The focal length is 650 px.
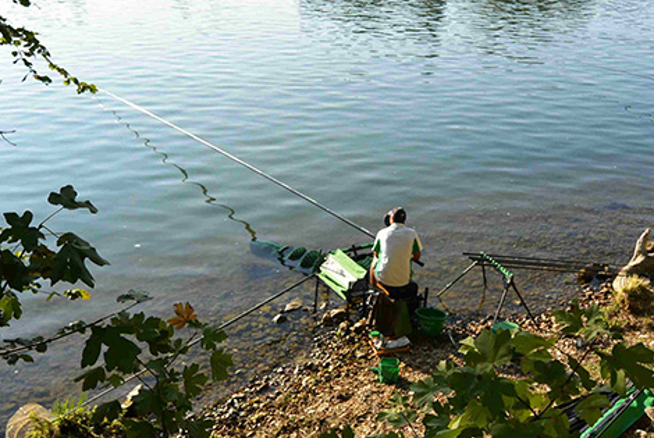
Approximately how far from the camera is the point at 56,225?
13405mm

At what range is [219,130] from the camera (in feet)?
61.7

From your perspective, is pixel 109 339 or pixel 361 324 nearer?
pixel 109 339

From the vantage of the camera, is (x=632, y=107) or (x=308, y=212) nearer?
(x=308, y=212)

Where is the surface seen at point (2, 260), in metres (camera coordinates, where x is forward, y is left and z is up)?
(2.45, 1.23, -0.16)

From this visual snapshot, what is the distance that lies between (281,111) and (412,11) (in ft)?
65.9

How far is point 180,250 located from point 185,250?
0.11 metres

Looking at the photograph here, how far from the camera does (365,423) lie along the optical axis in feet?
23.5

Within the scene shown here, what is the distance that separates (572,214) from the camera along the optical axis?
14328 mm

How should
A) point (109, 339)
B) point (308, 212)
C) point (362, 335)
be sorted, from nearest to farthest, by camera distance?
1. point (109, 339)
2. point (362, 335)
3. point (308, 212)

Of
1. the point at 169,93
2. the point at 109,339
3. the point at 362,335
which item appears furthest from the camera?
the point at 169,93

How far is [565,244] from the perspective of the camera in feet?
42.4

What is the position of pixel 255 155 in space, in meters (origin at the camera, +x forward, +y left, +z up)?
(17.11, 1.91, 1.70)

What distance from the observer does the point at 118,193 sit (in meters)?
14.9

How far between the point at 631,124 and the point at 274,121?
37.3 ft

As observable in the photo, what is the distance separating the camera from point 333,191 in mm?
15167

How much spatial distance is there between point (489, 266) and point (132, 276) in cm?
641

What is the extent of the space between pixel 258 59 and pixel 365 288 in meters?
19.3

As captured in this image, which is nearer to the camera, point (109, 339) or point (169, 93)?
point (109, 339)

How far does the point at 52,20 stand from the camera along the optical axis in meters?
31.7

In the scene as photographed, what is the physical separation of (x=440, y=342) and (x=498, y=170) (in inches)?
349

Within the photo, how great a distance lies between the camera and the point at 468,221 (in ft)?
45.9

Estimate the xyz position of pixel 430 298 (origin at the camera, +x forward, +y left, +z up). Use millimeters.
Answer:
(10863, -1738, -1327)
